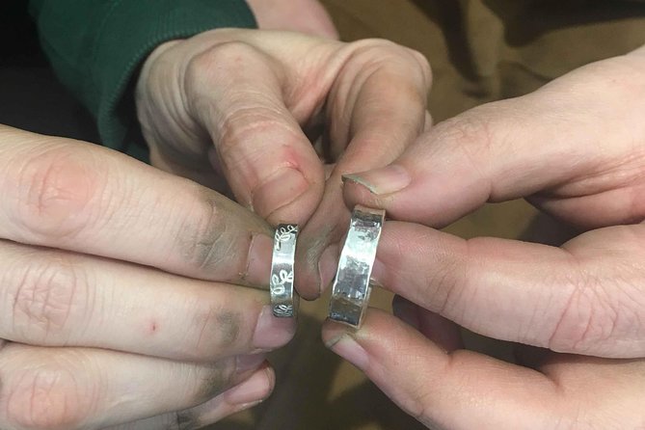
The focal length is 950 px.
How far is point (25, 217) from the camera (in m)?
0.176
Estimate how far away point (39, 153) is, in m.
0.179
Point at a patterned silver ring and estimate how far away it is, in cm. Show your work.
Location: (356, 266)
Opposite edges: (343, 322), (369, 208)
Size in pixels = √((369 - 343)² + (322 - 208)²) = 117 px
Physical size ≈ 2.2 cm
Distance from the camera = focal length · physical size / size in pixels = 950 · 2.2 / 117 = 17.9 cm
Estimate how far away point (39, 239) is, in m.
0.178
